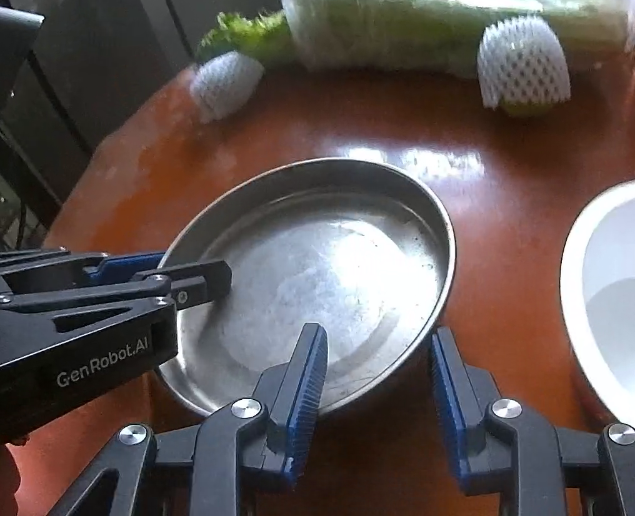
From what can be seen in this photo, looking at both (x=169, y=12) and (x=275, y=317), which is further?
(x=169, y=12)

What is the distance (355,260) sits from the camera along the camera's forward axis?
0.522 ft

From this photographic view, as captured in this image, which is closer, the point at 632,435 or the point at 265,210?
the point at 632,435

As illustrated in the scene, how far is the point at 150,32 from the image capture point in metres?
0.660

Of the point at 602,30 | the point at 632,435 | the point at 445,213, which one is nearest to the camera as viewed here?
the point at 632,435

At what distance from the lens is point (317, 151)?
10.21 inches

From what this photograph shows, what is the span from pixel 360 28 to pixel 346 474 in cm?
29.4

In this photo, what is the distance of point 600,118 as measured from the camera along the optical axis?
0.206 meters

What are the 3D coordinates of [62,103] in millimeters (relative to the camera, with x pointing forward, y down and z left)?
(883, -423, 768)

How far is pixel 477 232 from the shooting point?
0.606 feet

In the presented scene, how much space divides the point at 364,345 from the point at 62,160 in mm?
1391

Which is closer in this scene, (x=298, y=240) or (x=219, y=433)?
(x=219, y=433)

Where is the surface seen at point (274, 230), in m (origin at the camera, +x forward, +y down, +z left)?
(0.182, -0.013, 0.020)

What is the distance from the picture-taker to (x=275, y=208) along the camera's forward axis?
0.621 ft

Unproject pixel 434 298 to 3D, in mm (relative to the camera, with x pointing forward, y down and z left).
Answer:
(137, 15, -42)

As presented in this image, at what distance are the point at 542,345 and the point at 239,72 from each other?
30.5cm

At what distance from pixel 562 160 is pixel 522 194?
0.141 ft

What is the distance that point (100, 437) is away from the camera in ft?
0.560

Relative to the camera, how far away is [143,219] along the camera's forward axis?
0.274 m

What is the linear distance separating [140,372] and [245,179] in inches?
7.41

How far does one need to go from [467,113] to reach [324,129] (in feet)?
0.345

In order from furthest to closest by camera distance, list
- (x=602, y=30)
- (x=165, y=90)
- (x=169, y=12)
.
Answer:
(x=169, y=12)
(x=165, y=90)
(x=602, y=30)

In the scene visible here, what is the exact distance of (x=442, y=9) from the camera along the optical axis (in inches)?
8.70
